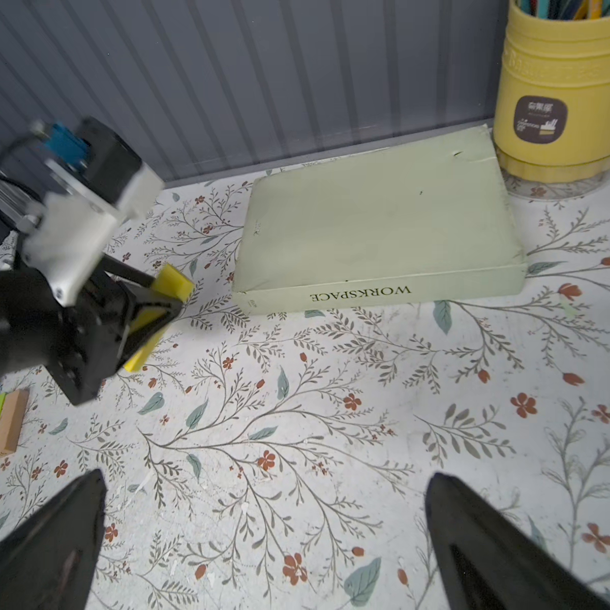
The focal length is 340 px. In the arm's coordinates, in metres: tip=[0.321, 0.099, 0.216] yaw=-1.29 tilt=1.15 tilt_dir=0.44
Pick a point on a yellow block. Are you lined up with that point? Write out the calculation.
Yellow block: at (178, 282)
Spot straight below the gripper: (364, 550)
Offset right in the picture ≈ -0.117 m
Offset up in the picture ≈ 0.175 m
Picture right, in the arm's axes = (cos(yaw), sin(yaw)) = (cos(-1.29), sin(-1.29)) = (0.277, -0.961)
Picture up, in the arm's axes = (-sin(yaw), cos(yaw)) = (0.961, 0.277)
Move = offset right × picture right + offset up × picture up = -0.117 × (0.277, -0.961) + 0.175 × (0.961, 0.277) = (0.136, 0.161) m
Goal = tip + move = (0.321, 0.099) + (0.136, 0.161) = (0.457, 0.260) m
Distance to move = √(0.136² + 0.161²) = 0.211 m
Lined up (within 0.02 m)? 0.211 ≥ 0.02, so no
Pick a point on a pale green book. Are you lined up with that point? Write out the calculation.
Pale green book: at (382, 227)
Spot straight below the gripper: (364, 550)
Offset right in the picture ≈ 0.064 m
Offset up in the picture ≈ 0.249 m
Picture right, in the arm's axes = (cos(yaw), sin(yaw)) = (cos(-1.29), sin(-1.29)) = (0.277, -0.961)
Picture up, in the arm's axes = (-sin(yaw), cos(yaw)) = (0.961, 0.277)
Move = offset right × picture right + offset up × picture up = 0.064 × (0.277, -0.961) + 0.249 × (0.961, 0.277) = (0.257, 0.007) m
Goal = tip + move = (0.321, 0.099) + (0.257, 0.007) = (0.578, 0.106) m
Distance to move = √(0.257² + 0.007²) = 0.257 m
Lined up (within 0.02 m)? 0.257 ≥ 0.02, so no
